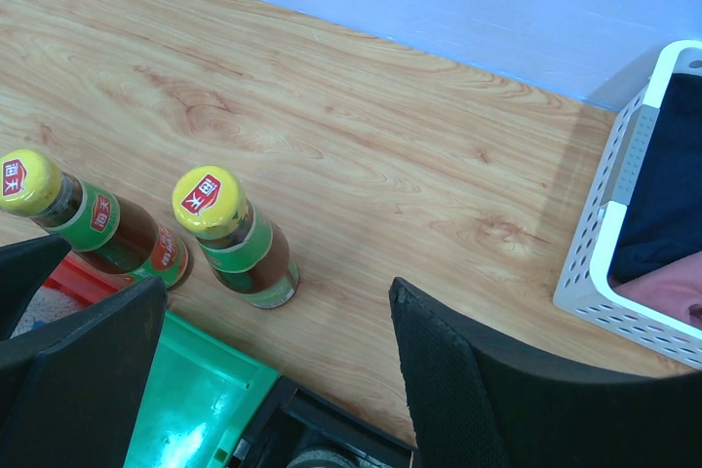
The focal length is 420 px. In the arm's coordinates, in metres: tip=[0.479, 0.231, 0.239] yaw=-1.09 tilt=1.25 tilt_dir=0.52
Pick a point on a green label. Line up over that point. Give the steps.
Green label: pixel (88, 229)
Going straight down, the gripper lands at: (308, 349)
Offset right in the picture: about -0.117 m
Offset up in the picture: about 0.052 m
Picture right, in the arm's axes = (cos(yaw), sin(yaw)) = (cos(-1.09), sin(-1.09)) = (0.462, -0.887)
Picture up, in the arm's axes = (-sin(yaw), cos(yaw)) = (0.887, 0.462)
Move = offset right * picture right + offset up * picture up = -0.117 * (0.462, -0.887) + 0.052 * (0.887, 0.462) = (-0.008, 0.128) m
Target = tip + move = (0.479, 0.231) + (-0.008, 0.128) = (0.471, 0.359) m
Distance to move = sqrt((-0.008)^2 + 0.128^2) = 0.128 m
Lined up to begin with (within 0.02 m)? 0.128 >= 0.02, so no
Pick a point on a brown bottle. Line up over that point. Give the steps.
Brown bottle: pixel (243, 243)
Going straight down, the gripper lands at: (308, 349)
Offset right in the picture: about -0.023 m
Offset up in the picture: about 0.036 m
Picture right, in the arm's axes = (cos(yaw), sin(yaw)) = (cos(-1.09), sin(-1.09)) = (0.462, -0.887)
Picture up, in the arm's axes = (-sin(yaw), cos(yaw)) = (0.887, 0.462)
Move = offset right * picture right + offset up * picture up = -0.023 * (0.462, -0.887) + 0.036 * (0.887, 0.462) = (0.021, 0.037) m
Target = tip + move = (0.479, 0.231) + (0.021, 0.037) = (0.500, 0.268) m
Distance to move = sqrt(0.021^2 + 0.037^2) = 0.043 m
Lined up to begin with (within 0.02 m)? 0.043 >= 0.02, so no
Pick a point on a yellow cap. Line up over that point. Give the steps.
Yellow cap: pixel (24, 175)
Going straight down, the gripper lands at: (308, 349)
Offset right in the picture: about -0.125 m
Offset up in the picture: about 0.062 m
Picture right, in the arm's axes = (cos(yaw), sin(yaw)) = (cos(-1.09), sin(-1.09)) = (0.462, -0.887)
Picture up, in the arm's axes = (-sin(yaw), cos(yaw)) = (0.887, 0.462)
Move = offset right * picture right + offset up * picture up = -0.125 * (0.462, -0.887) + 0.062 * (0.887, 0.462) = (-0.003, 0.140) m
Target = tip + move = (0.479, 0.231) + (-0.003, 0.140) = (0.476, 0.371) m
Distance to move = sqrt((-0.003)^2 + 0.140^2) = 0.140 m
Lined up to begin with (within 0.02 m)? 0.140 >= 0.02, so no
